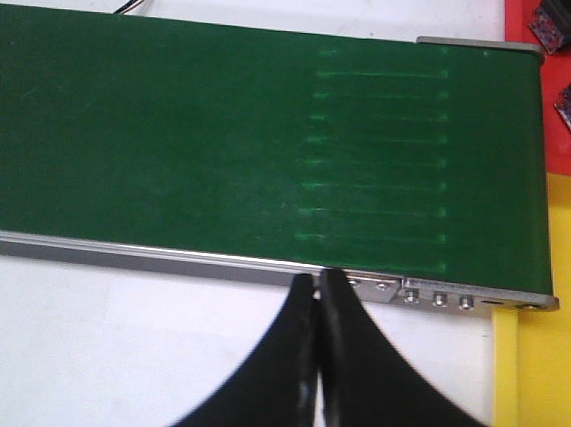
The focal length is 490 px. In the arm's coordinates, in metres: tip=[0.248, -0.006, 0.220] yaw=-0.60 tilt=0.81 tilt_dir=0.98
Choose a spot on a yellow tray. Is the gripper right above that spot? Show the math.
Yellow tray: pixel (562, 376)
Spot straight below the gripper: (334, 363)
Error right in the picture: about 0.135 m
Error up in the picture: about -0.004 m
Picture right, in the arm's axes = (cos(yaw), sin(yaw)) = (cos(-0.60), sin(-0.60)) = (0.825, -0.565)
Picture up, in the arm's axes = (-sin(yaw), cos(yaw)) = (0.565, 0.825)
Move = error right * picture right + error up * picture up = 0.135 * (0.825, -0.565) + (-0.004) * (0.565, 0.825) = (0.109, -0.080) m
New position = tip + move = (0.248, -0.006) + (0.109, -0.080) = (0.357, -0.086) m
Distance to move = sqrt(0.109^2 + (-0.080)^2) = 0.135 m
Lined up (within 0.02 m)? 0.135 >= 0.02, so no
